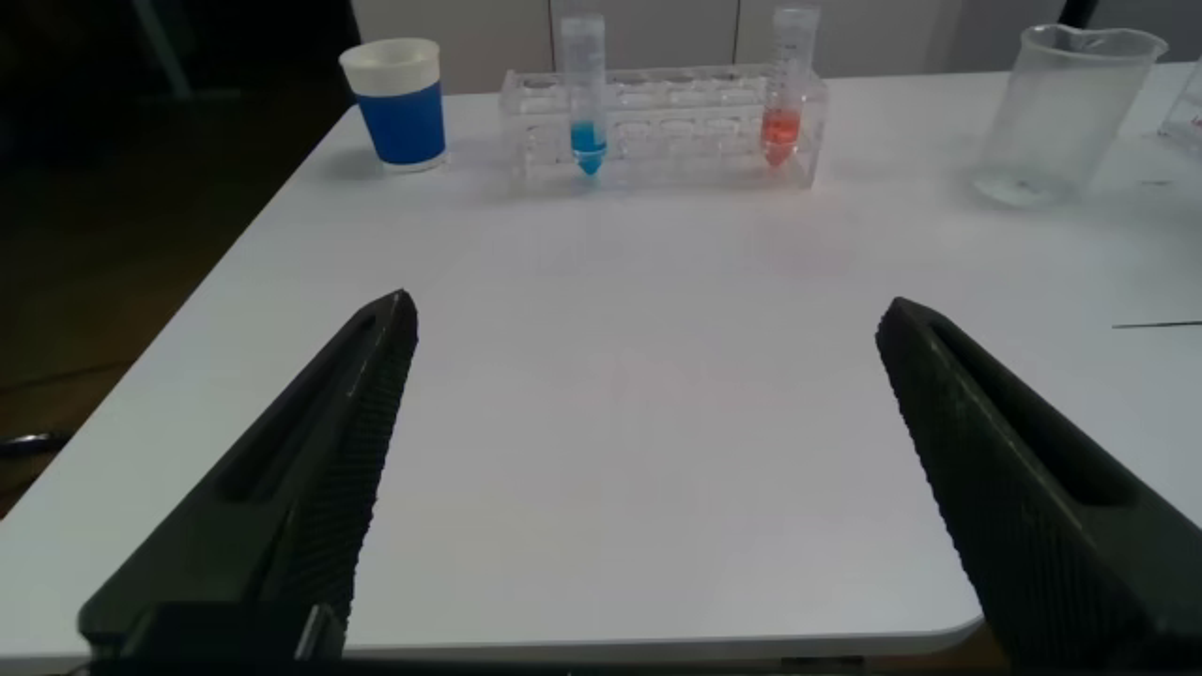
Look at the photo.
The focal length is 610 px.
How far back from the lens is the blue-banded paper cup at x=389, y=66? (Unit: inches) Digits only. 18.0
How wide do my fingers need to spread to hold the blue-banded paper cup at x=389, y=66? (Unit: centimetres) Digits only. 6.5
